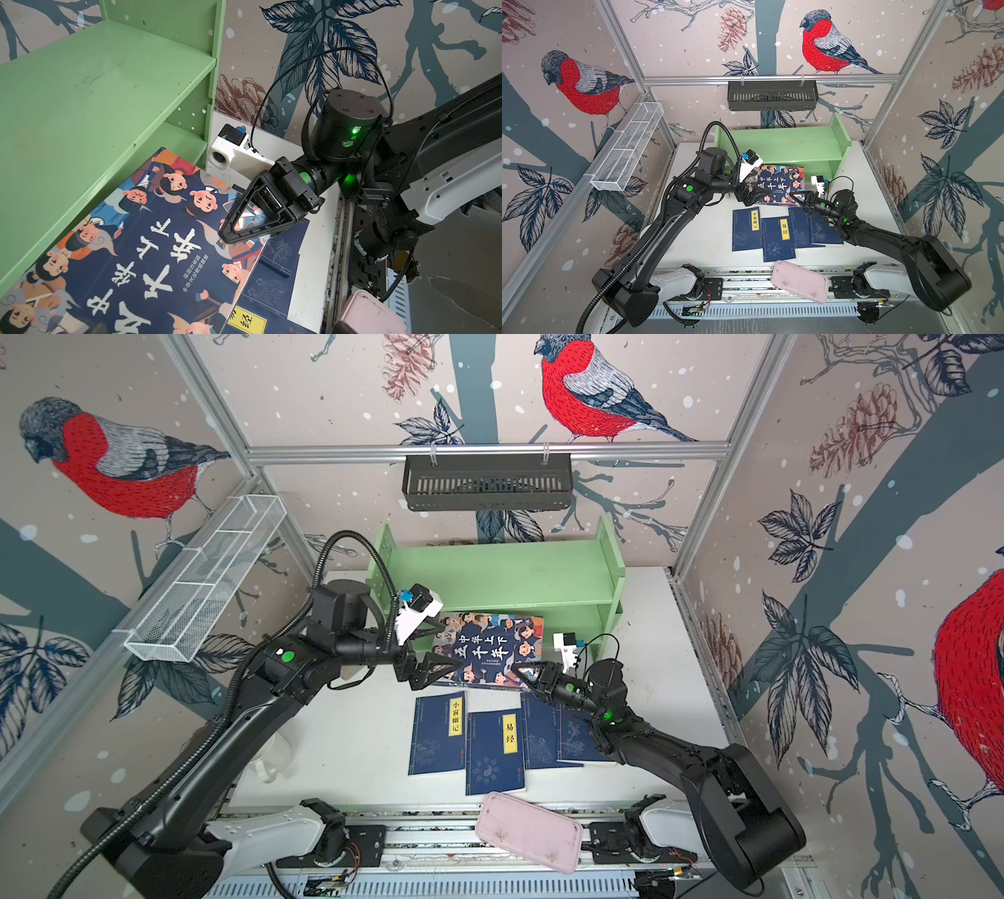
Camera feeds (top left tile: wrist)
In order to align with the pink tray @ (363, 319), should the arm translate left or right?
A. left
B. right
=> B
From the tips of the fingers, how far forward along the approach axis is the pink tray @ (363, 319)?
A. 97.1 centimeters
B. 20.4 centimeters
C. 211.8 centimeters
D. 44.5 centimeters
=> B
